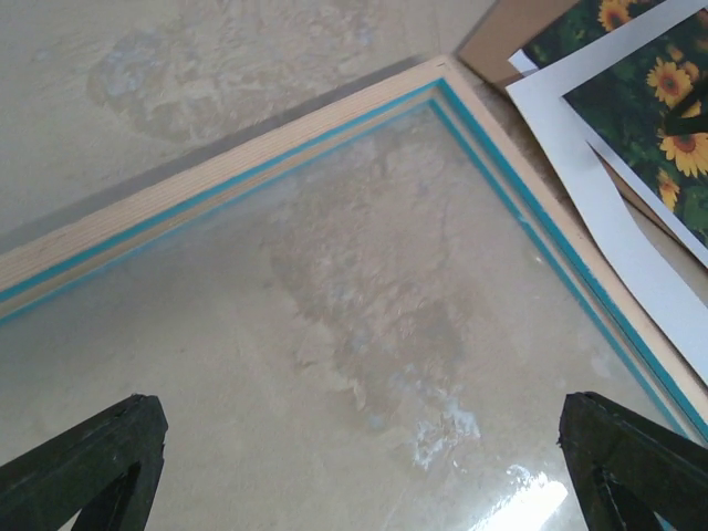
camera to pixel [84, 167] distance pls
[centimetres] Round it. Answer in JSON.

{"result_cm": 22}

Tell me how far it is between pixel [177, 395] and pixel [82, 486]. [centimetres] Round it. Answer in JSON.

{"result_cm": 14}

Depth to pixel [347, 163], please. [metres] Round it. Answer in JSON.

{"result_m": 0.26}

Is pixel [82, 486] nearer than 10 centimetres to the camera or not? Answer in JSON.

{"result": true}

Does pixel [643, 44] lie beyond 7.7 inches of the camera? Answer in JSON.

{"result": true}

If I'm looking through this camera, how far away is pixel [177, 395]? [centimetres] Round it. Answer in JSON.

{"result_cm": 20}

